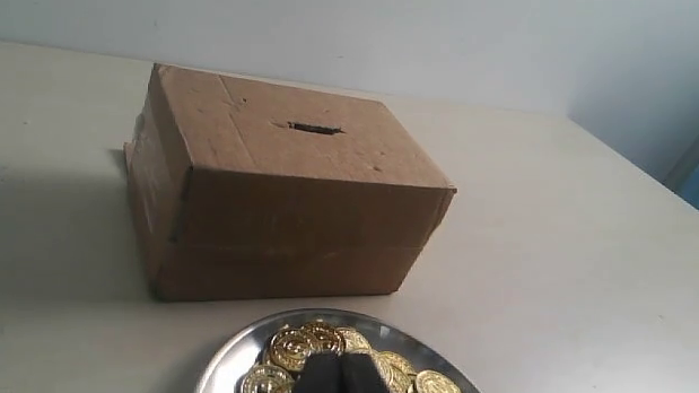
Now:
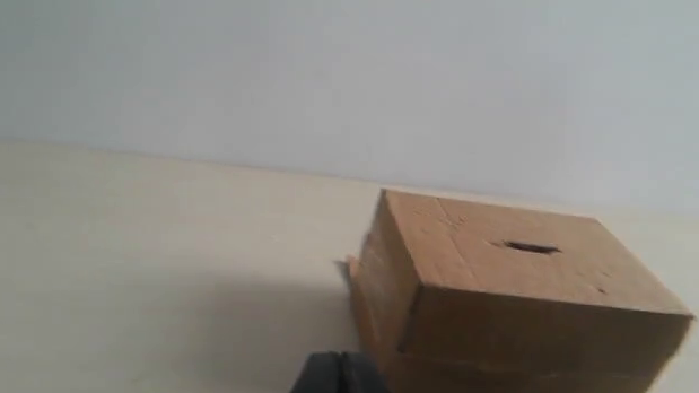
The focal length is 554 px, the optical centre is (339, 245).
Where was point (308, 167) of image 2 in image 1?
[77, 38]
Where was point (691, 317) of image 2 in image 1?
[453, 190]
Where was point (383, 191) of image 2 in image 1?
[156, 66]
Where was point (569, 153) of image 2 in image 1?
[364, 37]
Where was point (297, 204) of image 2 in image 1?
[62, 82]
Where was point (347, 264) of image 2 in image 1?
[124, 153]
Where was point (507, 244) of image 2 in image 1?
[291, 125]
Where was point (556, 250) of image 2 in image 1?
[339, 131]
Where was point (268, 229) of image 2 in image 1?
[22, 110]
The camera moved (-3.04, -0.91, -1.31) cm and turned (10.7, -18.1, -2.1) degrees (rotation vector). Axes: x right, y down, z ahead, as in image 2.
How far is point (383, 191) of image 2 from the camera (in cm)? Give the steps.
Match in image 1: (156, 66)
Lens distortion: small
Corrected for the turn = (156, 66) rotated by (-10.7, 18.1, 2.1) degrees = (345, 179)
Parallax in x = 345 − 383 = -38 px
Pixels from centre = 345 − 339 = 6 px
Depth = (focal length × move right − pixels from centre × move ahead) ÷ parallax = (554 × (-3.04) − 6 × (-1.31)) ÷ (-38) = (-1684.16 − (-7.86)) ÷ (-38) = -1676.3 ÷ (-38) = 44.1 cm
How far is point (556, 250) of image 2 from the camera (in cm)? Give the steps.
Match in image 1: (339, 131)
Lens distortion: small
Corrected for the turn = (339, 131) rotated by (-10.7, 18.1, 2.1) degrees = (521, 237)
Parallax in x = 521 − 556 = -35 px
Pixels from centre = 521 − 339 = 182 px
Depth = (focal length × move right − pixels from centre × move ahead) ÷ parallax = (554 × (-3.04) − 182 × (-1.31)) ÷ (-35) = (-1684.16 − (-238.42)) ÷ (-35) = -1445.74 ÷ (-35) = 41.3 cm
